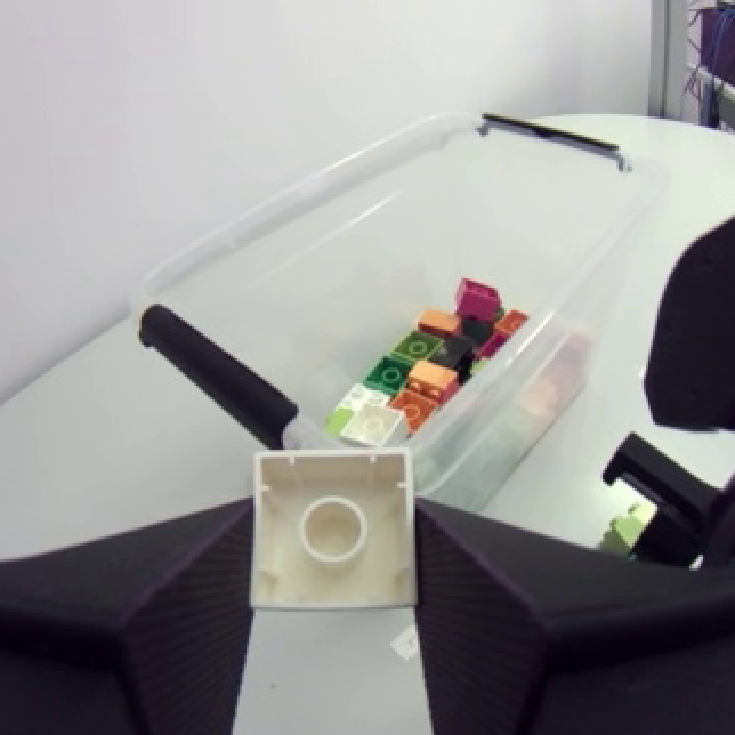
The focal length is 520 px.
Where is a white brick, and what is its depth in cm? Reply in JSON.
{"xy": [334, 530], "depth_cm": 10.1}
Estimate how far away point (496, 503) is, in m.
0.32
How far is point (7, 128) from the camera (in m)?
0.38
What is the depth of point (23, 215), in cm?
43.8
